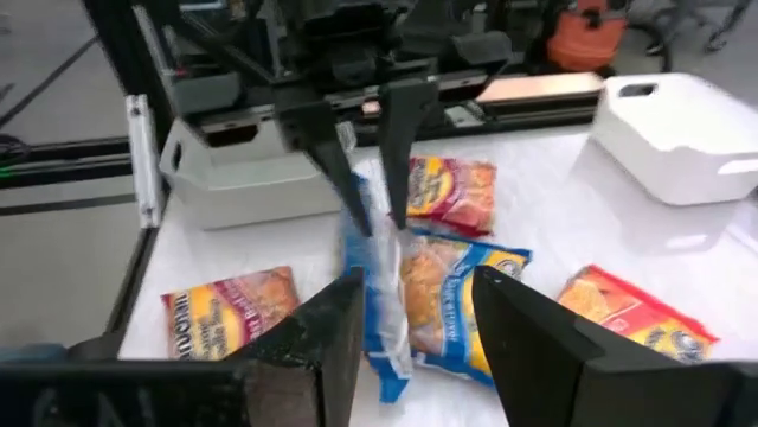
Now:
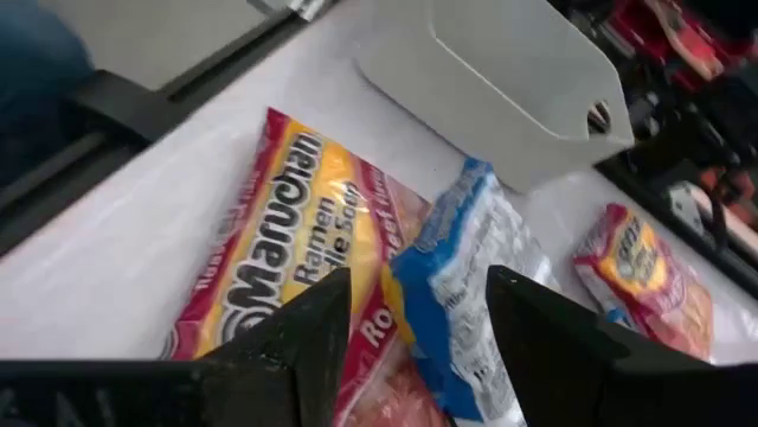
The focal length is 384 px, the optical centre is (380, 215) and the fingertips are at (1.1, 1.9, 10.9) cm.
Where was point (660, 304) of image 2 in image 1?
[449, 201]
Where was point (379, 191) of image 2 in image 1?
[231, 291]
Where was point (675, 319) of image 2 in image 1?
[460, 205]
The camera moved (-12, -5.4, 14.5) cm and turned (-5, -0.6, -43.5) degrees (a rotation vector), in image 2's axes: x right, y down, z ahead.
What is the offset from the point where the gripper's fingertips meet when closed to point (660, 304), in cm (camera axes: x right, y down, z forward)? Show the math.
Match in image 1: (449, 201)
Lens distortion: small
Without the rotation = (449, 201) rotated by (5, 0.6, 43.5) degrees = (456, 223)
Parallax in x = 456 - 660 = -204 px
Pixels from centre = 456 - 380 = 76 px
Depth = (focal length · move right - pixels from centre · move ahead) / parallax = (384 · (-12) - 76 · 14.5) / (-204) = (-4608 - 1102) / (-204) = -5710 / (-204) = 28.0 cm
Right of the camera ≈ 20.7 cm
Down from the camera ≈ 6.5 cm
From the fingertips = (right, down, depth) - fingertips = (20.7, 6.5, 28.0) - (1.1, 1.9, 10.9) = (19.6, 4.6, 17.1) cm
Between the fingers? no
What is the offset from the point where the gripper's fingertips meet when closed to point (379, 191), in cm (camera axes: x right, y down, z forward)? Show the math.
Match in image 1: (231, 291)
Lens distortion: small
Without the rotation = (231, 291) rotated by (5, 0.6, 43.5) degrees = (236, 139)
Parallax in x = 236 - 379 = -143 px
Pixels from centre = 236 - 380 = -144 px
Depth = (focal length · move right - pixels from centre · move ahead) / parallax = (384 · (-12) - (-144) · 14.5) / (-143) = (-4608 - (-2088)) / (-143) = -2520 / (-143) = 17.6 cm
Right of the camera = (x - centre x) · depth / focal length = (379 - 380) · 17.6 / 384 = 0.0 cm
Down from the camera = (y - centre y) · depth / focal length = (191 - 215) · 17.6 / 384 = -1.1 cm
From the fingertips = (right, down, depth) - fingertips = (0.0, -1.1, 17.6) - (1.1, 1.9, 10.9) = (-1.1, -3.0, 6.7) cm
Between the fingers? no
